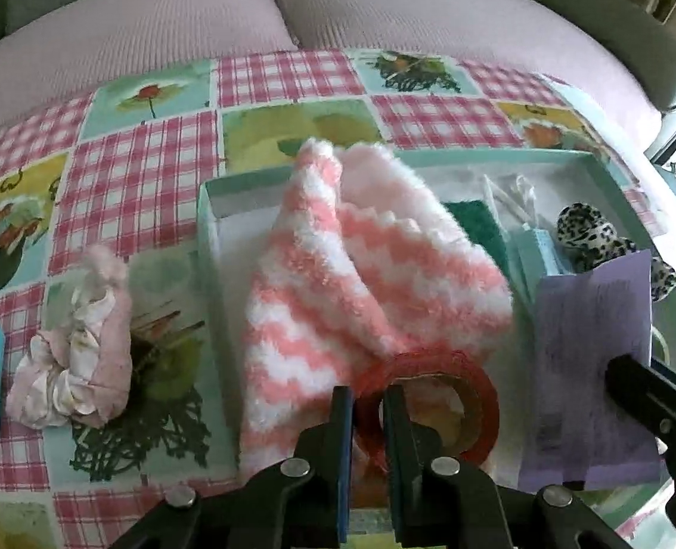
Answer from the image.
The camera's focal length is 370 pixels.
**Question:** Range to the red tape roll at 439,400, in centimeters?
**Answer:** Roughly 14.5cm from the viewpoint.

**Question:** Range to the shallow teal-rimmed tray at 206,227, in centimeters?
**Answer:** Roughly 17.6cm from the viewpoint.

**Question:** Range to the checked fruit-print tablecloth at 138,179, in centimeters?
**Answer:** Roughly 21.7cm from the viewpoint.

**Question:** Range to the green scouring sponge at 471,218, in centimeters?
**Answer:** Roughly 18.2cm from the viewpoint.

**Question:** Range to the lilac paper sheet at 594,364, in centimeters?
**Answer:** Roughly 12.1cm from the viewpoint.

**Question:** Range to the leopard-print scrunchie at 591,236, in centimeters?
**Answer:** Roughly 17.6cm from the viewpoint.

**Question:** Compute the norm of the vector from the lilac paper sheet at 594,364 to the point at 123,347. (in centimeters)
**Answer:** They're about 20.4cm apart.

